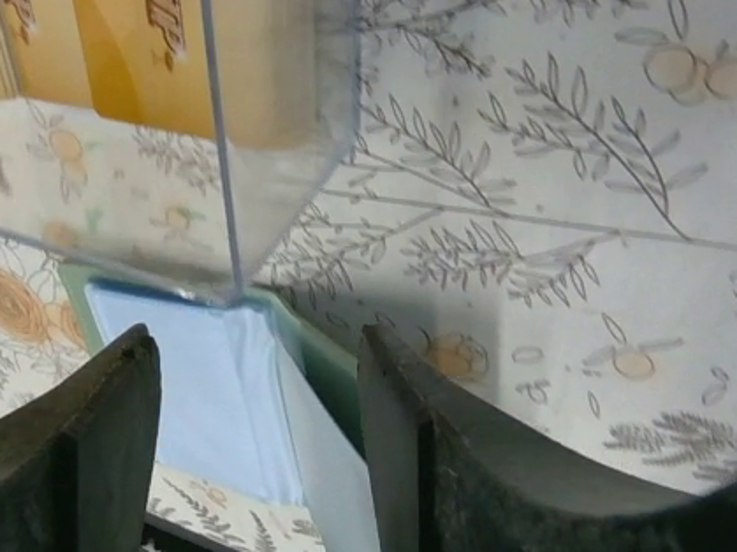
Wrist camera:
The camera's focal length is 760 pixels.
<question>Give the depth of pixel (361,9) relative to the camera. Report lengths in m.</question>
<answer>0.168 meters.</answer>
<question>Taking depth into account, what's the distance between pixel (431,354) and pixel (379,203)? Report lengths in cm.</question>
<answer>5.0 centimeters.</answer>
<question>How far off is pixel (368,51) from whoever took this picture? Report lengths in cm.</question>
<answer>17.3 centimeters.</answer>
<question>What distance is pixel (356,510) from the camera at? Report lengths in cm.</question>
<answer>25.3 centimeters.</answer>
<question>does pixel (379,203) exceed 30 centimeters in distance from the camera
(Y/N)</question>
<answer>N.</answer>
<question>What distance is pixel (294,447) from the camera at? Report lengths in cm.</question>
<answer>25.7 centimeters.</answer>
